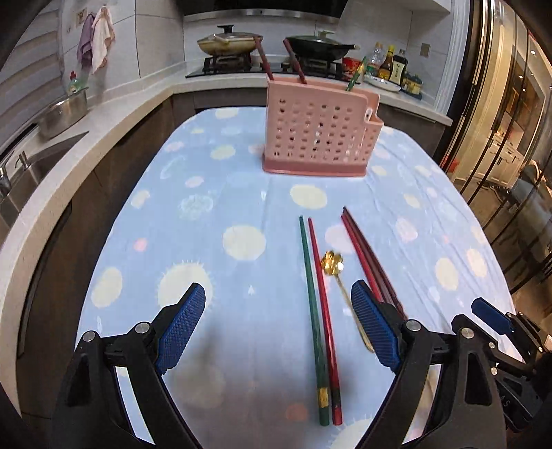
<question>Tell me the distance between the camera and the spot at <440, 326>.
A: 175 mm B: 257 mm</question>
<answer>A</answer>
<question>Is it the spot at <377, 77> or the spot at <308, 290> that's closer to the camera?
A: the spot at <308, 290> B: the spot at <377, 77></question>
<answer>A</answer>
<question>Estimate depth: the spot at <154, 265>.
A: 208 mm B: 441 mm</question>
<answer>A</answer>
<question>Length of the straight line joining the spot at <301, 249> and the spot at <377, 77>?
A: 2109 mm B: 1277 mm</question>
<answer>B</answer>
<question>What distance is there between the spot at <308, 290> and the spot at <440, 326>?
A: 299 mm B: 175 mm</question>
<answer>B</answer>
